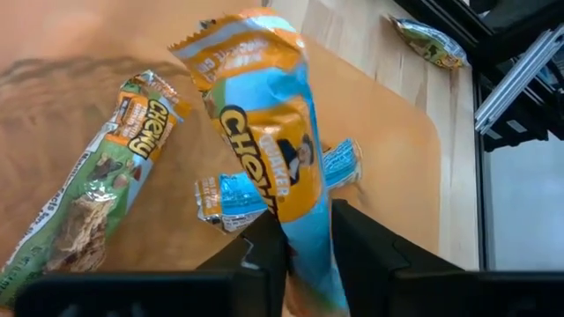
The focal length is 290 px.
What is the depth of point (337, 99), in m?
0.263
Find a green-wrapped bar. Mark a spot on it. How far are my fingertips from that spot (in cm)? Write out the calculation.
Where the fingertips would meet: at (310, 211), depth ~ 11.0 cm
Green-wrapped bar: at (97, 194), depth ~ 13.0 cm
Forward = object depth - fingertip depth = 13.0 - 11.0 = 2.0 cm
Right of the fingertips ~ -9.6 cm
Down from the fingertips ~ -0.4 cm
Total distance = sqrt(forward**2 + right**2 + down**2) = sqrt(2.0**2 + (-9.6)**2 + (-0.4)**2) = 9.8 cm
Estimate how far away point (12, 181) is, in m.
0.135
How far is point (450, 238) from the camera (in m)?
0.298
